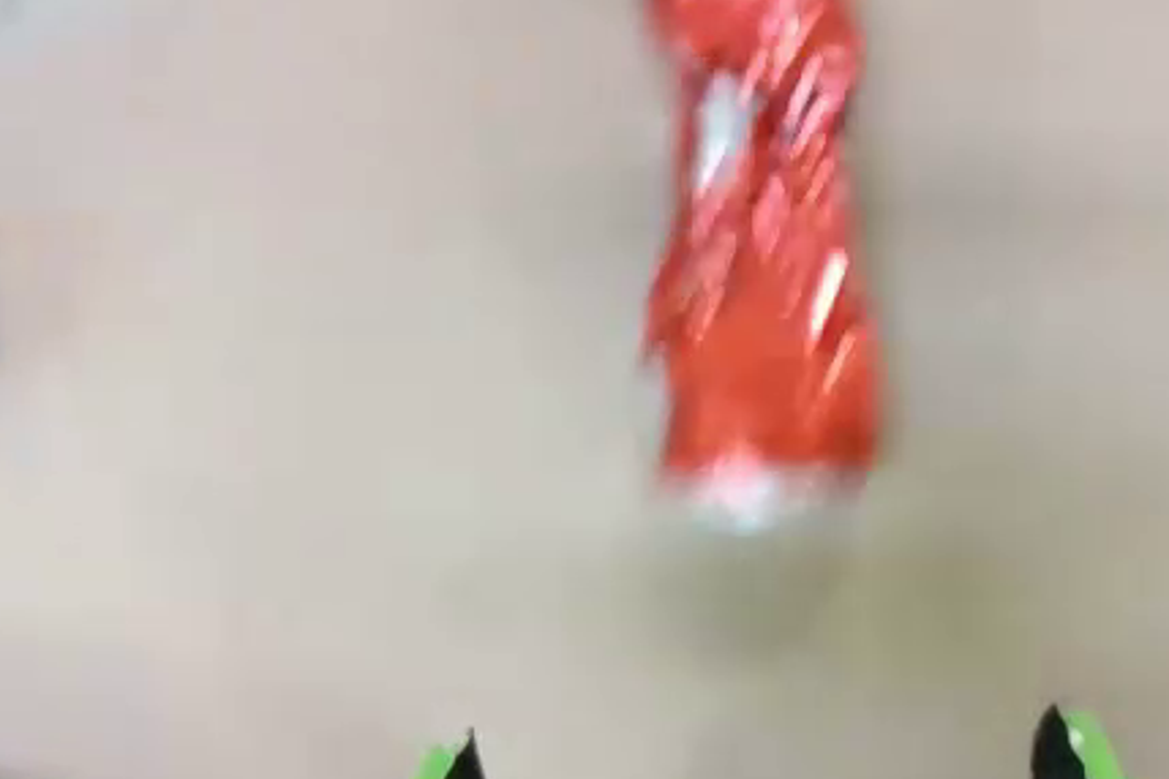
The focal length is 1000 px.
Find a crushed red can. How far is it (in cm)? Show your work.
Location: (764, 341)
Edge pixels: (671, 235), (853, 226)
Size in pixels = √((853 - 671)² + (235 - 226)²) = 182 px
Physical size ≈ 4.2 cm
Distance = focal length × physical size / size in pixels = 1000 × 4.2 / 182 = 23.1 cm
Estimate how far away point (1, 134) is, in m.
0.277
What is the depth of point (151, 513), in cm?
28.6
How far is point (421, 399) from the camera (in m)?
0.270
